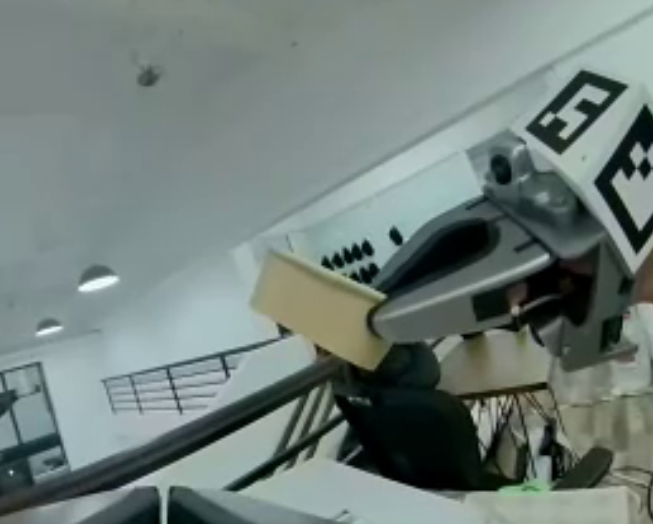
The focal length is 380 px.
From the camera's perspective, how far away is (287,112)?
4.08m

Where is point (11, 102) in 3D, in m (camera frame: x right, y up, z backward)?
(-2.359, 1.401, -2.242)

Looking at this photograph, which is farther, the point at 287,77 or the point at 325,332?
the point at 287,77

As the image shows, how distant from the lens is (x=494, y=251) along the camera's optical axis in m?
0.24

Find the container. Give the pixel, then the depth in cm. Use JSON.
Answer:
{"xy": [315, 310], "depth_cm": 25.3}

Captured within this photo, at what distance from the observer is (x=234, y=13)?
2.96 m

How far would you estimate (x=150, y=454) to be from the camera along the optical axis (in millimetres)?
796

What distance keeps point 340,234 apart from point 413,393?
5.18m

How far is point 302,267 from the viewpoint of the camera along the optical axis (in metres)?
0.26

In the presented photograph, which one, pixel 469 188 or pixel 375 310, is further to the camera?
pixel 469 188

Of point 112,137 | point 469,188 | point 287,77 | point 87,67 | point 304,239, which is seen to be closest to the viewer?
point 87,67

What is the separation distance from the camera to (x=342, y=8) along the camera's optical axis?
141.68 inches

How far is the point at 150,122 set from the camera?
3.46 metres

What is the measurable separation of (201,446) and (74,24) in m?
2.90

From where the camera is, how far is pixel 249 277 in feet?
16.55

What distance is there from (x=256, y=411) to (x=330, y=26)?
3.87 m

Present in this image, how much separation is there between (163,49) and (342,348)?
3.42m

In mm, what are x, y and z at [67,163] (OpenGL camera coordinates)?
(-2501, 1087, -3190)
